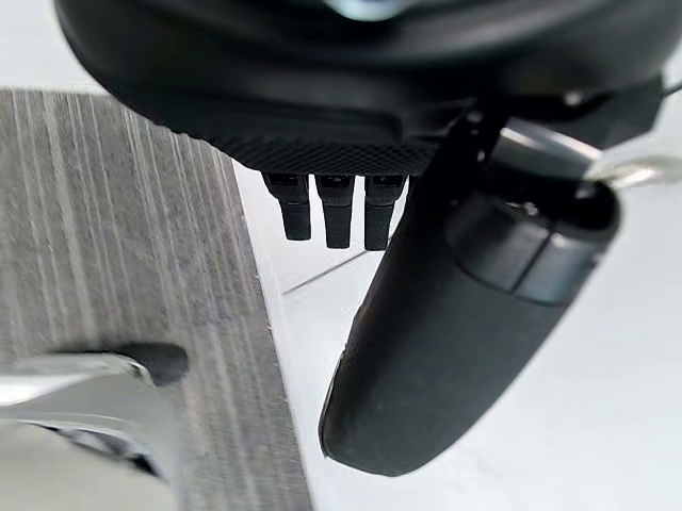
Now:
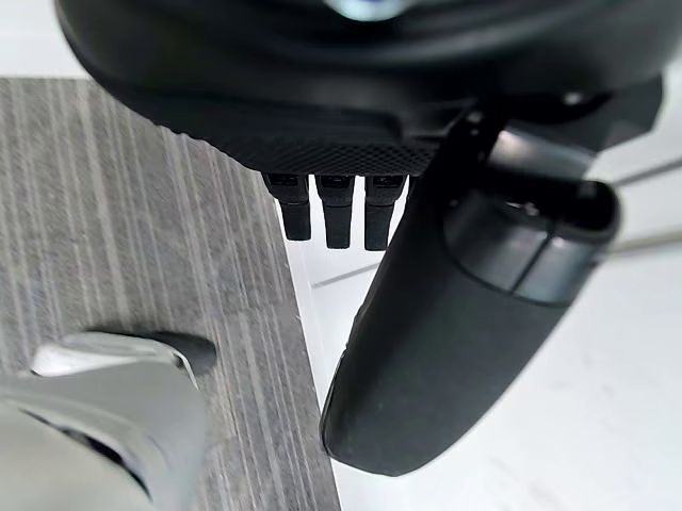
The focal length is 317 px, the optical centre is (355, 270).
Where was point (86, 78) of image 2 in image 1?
[55, 89]
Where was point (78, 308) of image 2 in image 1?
[40, 320]
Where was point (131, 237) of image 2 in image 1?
[96, 248]
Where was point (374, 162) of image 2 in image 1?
on the gripper
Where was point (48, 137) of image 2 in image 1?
[13, 149]
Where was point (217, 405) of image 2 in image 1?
[186, 419]
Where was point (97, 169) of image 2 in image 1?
[63, 180]
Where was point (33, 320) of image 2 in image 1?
out of view
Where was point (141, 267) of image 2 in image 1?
[106, 279]
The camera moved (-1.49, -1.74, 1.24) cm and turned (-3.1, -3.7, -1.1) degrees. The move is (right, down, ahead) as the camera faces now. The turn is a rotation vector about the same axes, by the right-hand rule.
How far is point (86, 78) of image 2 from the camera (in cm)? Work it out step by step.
In image 1: (55, 89)
Lens distortion: small
Without the rotation = (55, 89) rotated by (3.1, 3.7, 1.1) degrees = (86, 71)
Disparity in y = 71 - 78 = -7 px, too small to triangulate
Depth ≈ 51.9 cm
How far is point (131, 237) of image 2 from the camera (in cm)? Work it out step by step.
In image 1: (96, 248)
Lens distortion: small
Without the rotation = (96, 248) rotated by (3.1, 3.7, 1.1) degrees = (128, 228)
Disparity in y = 228 - 237 = -9 px, too small to triangulate
Depth ≈ 53.4 cm
